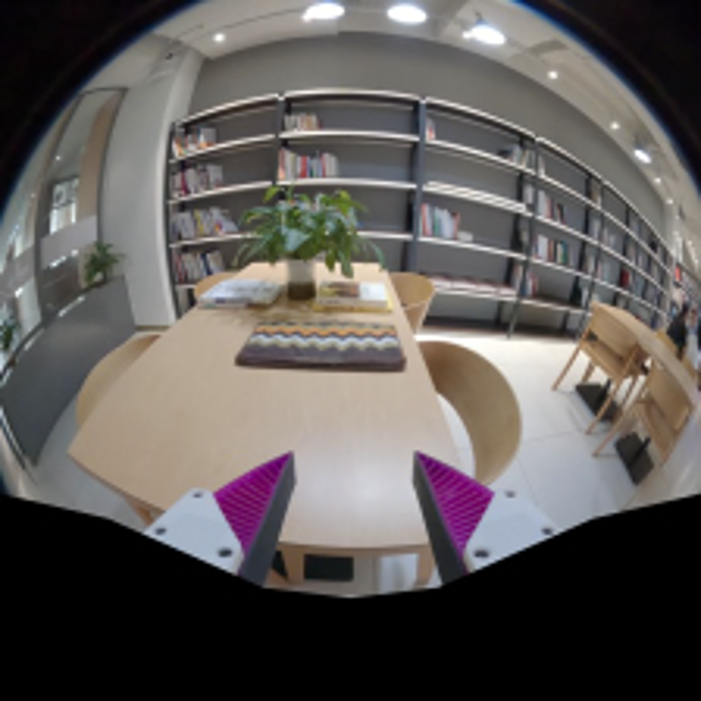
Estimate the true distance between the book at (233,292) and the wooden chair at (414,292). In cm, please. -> Approximately 80cm
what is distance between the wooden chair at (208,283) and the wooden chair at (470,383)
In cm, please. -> Approximately 111cm
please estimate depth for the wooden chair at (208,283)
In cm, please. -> Approximately 109cm
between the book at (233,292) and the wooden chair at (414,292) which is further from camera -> The wooden chair
